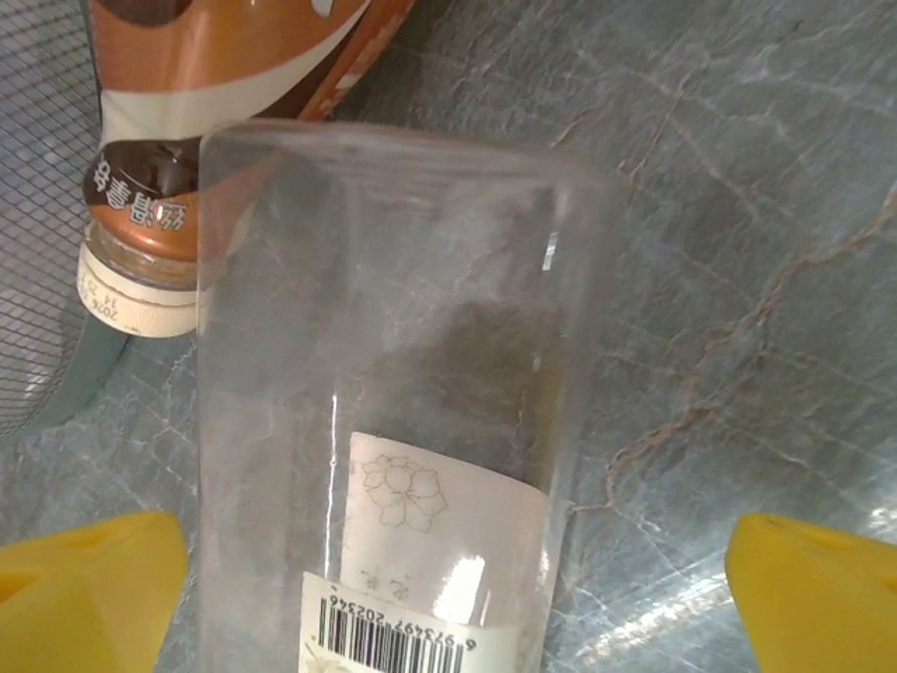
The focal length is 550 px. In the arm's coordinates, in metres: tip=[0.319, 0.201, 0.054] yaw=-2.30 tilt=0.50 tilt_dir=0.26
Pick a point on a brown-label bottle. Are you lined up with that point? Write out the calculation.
Brown-label bottle: pixel (224, 56)
Going straight down, the gripper lands at: (516, 464)
Gap right in the picture ~ -0.039 m
Gap up in the picture ~ 0.080 m
Picture right, in the arm's axes = (cos(yaw), sin(yaw)) = (cos(-2.30), sin(-2.30)) = (-0.666, -0.746)
Picture up, in the arm's axes = (-sin(yaw), cos(yaw)) = (0.746, -0.666)
Move = gap right * picture right + gap up * picture up = -0.039 * (-0.666, -0.746) + 0.080 * (0.746, -0.666) = (0.086, -0.024) m
New position = tip + move = (0.319, 0.201) + (0.086, -0.024) = (0.405, 0.177) m
Distance to move = sqrt(0.086**2 + (-0.024)**2) = 0.089 m
Lined up (within 0.02 m)? 0.089 >= 0.02, so no
